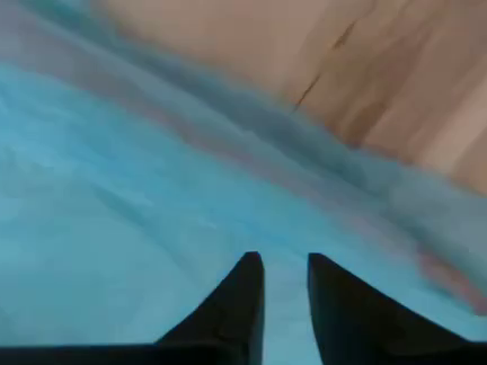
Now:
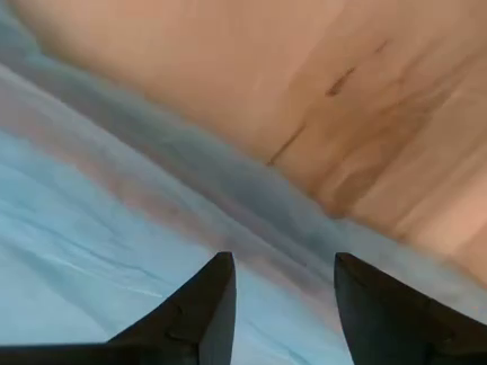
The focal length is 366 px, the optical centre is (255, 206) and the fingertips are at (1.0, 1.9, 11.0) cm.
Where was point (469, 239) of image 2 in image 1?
[462, 156]
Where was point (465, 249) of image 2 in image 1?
[459, 165]
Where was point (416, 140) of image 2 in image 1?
[410, 76]
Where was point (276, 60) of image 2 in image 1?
[293, 24]
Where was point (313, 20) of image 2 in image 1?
out of view
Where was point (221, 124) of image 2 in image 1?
[254, 81]
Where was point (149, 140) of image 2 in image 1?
[208, 95]
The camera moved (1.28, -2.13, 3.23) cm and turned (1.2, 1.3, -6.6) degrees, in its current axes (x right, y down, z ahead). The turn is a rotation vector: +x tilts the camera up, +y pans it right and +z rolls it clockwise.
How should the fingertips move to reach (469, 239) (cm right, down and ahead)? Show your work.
In image 1: (462, 156)
Lens distortion: small
With the camera's turn undone = (462, 156) rotated by (-1.2, -1.3, 6.6) degrees = (455, 188)
Disparity in y = 188 - 239 = -51 px
Pixels from centre = 188 - 206 = -18 px
Depth = (focal length * move down - pixels from centre * move ahead) / disparity = (366 * (-2.13) - (-18) * 3.23) / (-51) = (-779.58 - (-58.14)) / (-51) = -721.44 / (-51) = 14.1 cm
Right of the camera = (x - centre x) * depth / focal length = (469 - 255) * 14.1 / 366 = 8.2 cm
Down from the camera = (y - centre y) * depth / focal length = (239 - 206) * 14.1 / 366 = 1.3 cm
Offset = (right, down, depth) - fingertips = (8.2, 1.3, 14.1) - (1.0, 1.9, 11.0) = (7.2, -0.6, 3.1) cm
Would the fingertips close on that exact spot? no
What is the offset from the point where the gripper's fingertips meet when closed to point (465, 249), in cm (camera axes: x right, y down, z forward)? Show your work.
In image 1: (459, 165)
Lens distortion: small
With the camera's turn undone = (459, 165) rotated by (-1.2, -1.3, 6.6) degrees = (451, 196)
Disparity in y = 196 - 249 = -53 px
Pixels from centre = 196 - 206 = -10 px
Depth = (focal length * move down - pixels from centre * move ahead) / disparity = (366 * (-2.13) - (-10) * 3.23) / (-53) = (-779.58 - (-32.3)) / (-53) = -747.28 / (-53) = 14.1 cm
Right of the camera = (x - centre x) * depth / focal length = (465 - 255) * 14.1 / 366 = 8.1 cm
Down from the camera = (y - centre y) * depth / focal length = (249 - 206) * 14.1 / 366 = 1.7 cm
Offset = (right, down, depth) - fingertips = (8.1, 1.7, 14.1) - (1.0, 1.9, 11.0) = (7.1, -0.2, 3.1) cm
Would the fingertips close on that exact spot? no
